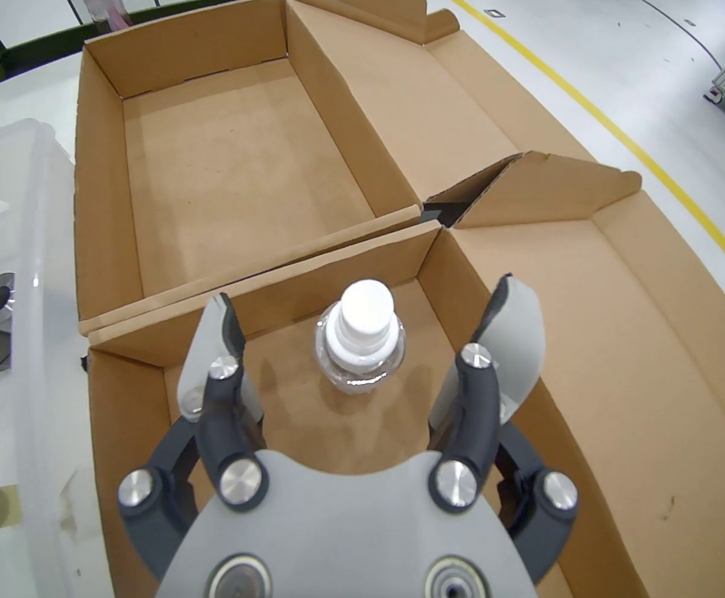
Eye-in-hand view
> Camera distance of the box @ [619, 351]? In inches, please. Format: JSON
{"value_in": 7.4}
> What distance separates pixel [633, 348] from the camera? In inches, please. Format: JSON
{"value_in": 7.8}
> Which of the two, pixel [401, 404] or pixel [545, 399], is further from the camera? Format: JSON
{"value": "pixel [401, 404]"}
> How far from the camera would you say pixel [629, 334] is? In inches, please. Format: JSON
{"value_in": 8.1}
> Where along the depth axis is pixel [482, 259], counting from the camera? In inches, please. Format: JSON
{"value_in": 6.9}
